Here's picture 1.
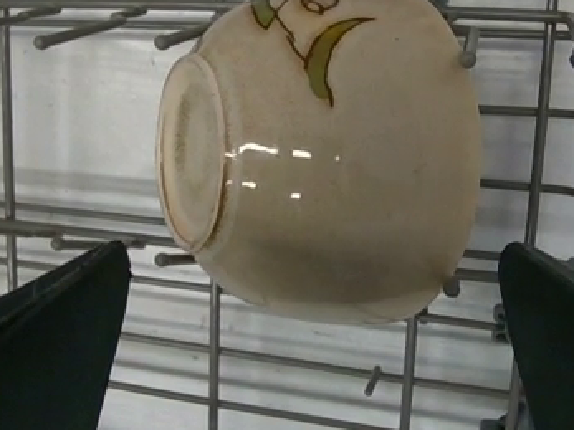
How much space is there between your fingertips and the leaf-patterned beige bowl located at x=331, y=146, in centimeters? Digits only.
3.4
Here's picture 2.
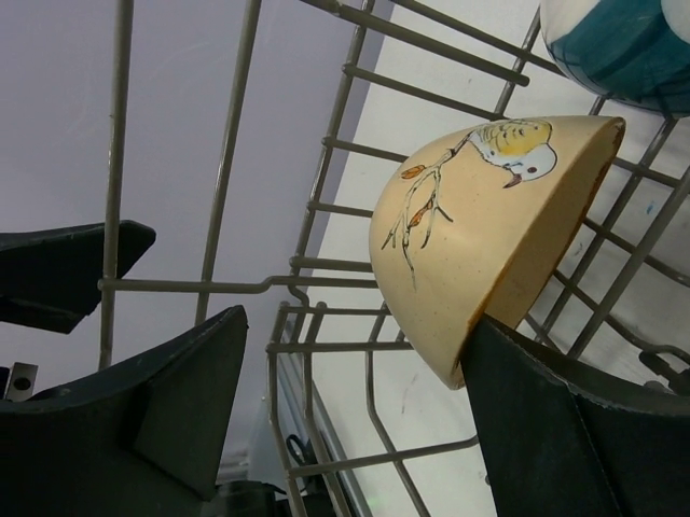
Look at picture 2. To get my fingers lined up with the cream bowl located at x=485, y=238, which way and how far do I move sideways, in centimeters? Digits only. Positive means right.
+3.7
